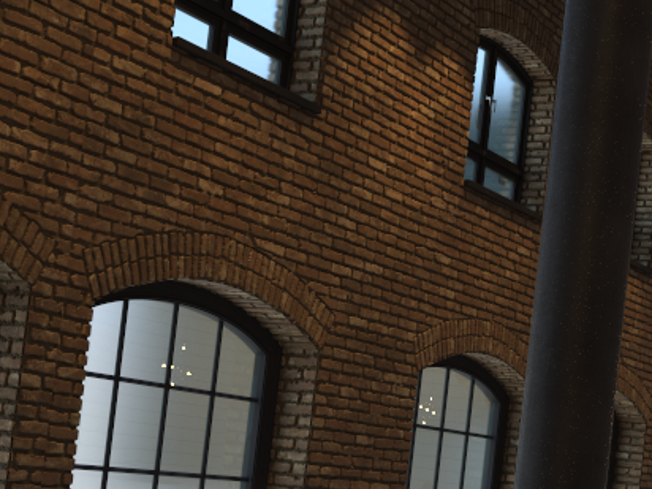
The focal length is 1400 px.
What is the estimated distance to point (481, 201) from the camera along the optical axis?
11.9 meters

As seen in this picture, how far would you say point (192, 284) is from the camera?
9.17 metres

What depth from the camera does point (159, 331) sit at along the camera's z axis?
9020 millimetres

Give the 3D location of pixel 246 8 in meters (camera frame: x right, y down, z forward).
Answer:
(-0.54, -1.57, 9.62)

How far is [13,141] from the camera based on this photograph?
749 centimetres

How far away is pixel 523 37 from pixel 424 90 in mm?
1828

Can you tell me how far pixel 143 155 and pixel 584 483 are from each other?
3.81 meters

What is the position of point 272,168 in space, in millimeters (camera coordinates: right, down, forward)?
(-353, -498, 9410)

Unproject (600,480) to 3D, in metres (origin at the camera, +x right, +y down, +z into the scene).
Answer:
(1.12, 0.96, 5.61)

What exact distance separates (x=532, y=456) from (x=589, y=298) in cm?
68

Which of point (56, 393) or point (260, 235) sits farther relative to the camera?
point (260, 235)

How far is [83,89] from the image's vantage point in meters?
7.90

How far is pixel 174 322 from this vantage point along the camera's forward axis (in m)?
9.14

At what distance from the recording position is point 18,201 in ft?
24.6

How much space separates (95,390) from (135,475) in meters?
0.68

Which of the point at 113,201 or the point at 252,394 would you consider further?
the point at 252,394

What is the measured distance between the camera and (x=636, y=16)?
19.2 ft

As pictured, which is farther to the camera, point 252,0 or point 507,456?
point 507,456

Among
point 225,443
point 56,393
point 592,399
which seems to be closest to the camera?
point 592,399

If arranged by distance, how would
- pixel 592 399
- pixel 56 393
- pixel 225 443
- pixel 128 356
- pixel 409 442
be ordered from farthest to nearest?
1. pixel 409 442
2. pixel 225 443
3. pixel 128 356
4. pixel 56 393
5. pixel 592 399

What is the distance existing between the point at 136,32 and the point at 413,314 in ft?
12.1

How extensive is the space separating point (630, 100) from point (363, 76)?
184 inches

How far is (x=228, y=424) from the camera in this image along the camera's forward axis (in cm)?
964
